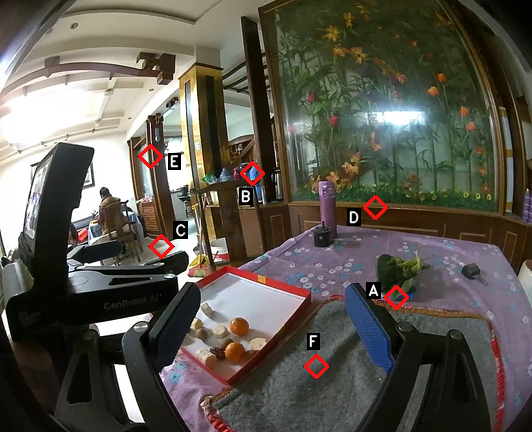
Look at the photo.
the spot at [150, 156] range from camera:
3.28 m.
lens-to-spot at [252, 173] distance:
1.94 m.
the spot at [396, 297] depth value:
0.35 m.
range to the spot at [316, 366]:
0.25 m.
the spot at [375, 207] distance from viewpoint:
1.31 m.
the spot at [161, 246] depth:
3.49 m.
